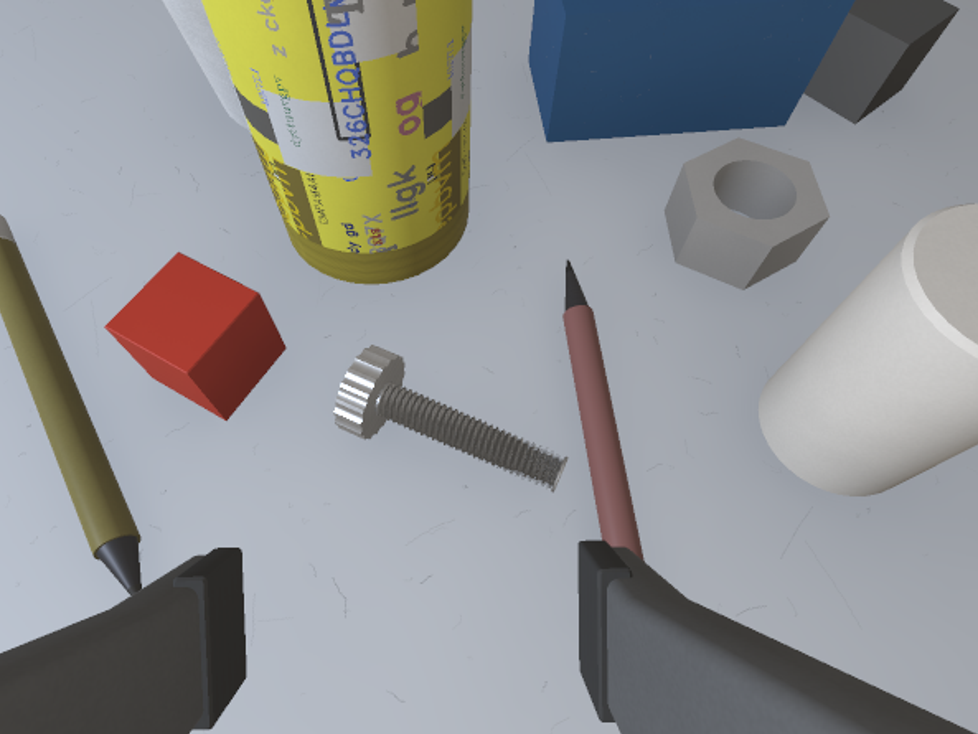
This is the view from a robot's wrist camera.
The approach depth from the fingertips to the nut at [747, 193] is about 3.3 inches.
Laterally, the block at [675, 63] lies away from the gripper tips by 3.1 inches right.
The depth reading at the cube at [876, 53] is 8.0 inches.
